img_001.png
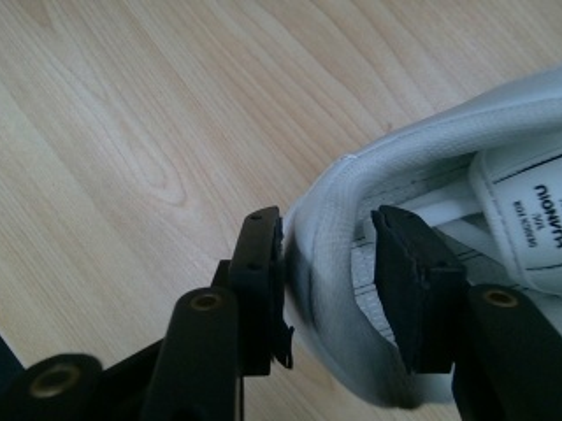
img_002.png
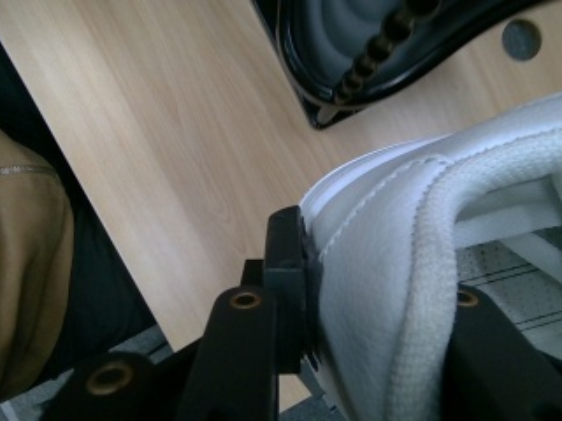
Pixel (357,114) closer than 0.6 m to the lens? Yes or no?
yes
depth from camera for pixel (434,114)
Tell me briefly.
The camera is 0.430 m from pixel (434,114).
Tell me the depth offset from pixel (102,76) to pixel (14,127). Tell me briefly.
Roughly 0.069 m farther from the camera.
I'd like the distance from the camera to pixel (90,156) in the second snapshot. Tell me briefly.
Estimated at 0.407 m.
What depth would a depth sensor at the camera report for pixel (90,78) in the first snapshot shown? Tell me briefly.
Close to 0.201 m.
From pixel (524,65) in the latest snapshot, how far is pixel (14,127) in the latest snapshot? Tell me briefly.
That's roughly 0.618 m.
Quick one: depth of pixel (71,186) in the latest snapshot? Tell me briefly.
It's about 0.479 m away.
